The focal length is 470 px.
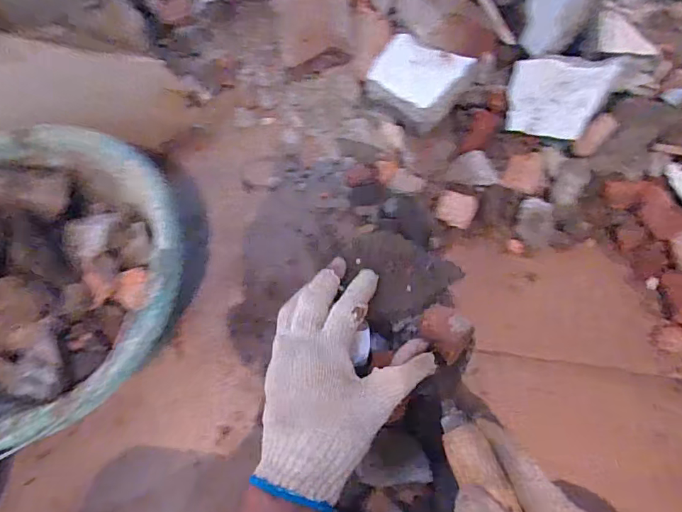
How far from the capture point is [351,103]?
0.586m

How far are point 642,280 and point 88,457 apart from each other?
0.624m

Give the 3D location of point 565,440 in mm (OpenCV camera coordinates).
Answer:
(238, 195, 495)

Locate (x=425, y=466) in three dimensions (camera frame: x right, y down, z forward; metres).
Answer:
(0.078, 0.192, 0.427)

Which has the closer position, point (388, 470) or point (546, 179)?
point (388, 470)

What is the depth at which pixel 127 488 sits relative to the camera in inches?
18.28

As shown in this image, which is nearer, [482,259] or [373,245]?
[373,245]

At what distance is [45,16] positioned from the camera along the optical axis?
40.5 centimetres

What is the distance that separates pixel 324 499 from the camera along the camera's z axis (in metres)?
0.323

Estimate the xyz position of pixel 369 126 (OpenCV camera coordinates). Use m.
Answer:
(0.034, -0.158, 0.571)

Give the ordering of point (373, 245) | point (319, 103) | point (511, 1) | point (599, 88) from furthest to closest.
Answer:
point (319, 103) → point (511, 1) → point (599, 88) → point (373, 245)

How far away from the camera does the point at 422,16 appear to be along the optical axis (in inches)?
19.18

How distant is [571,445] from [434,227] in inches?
10.77

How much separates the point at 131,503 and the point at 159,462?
4.3 centimetres

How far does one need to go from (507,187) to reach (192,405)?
43.0 centimetres

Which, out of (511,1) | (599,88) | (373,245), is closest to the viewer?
(373,245)

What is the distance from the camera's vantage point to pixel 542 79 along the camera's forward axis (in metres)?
0.490

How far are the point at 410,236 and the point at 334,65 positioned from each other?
0.233 metres

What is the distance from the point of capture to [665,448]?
48.2cm

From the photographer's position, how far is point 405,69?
1.645 ft

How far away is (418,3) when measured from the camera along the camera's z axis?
48.5 cm

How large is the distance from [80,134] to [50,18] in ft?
0.327

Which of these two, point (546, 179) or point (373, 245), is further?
point (546, 179)
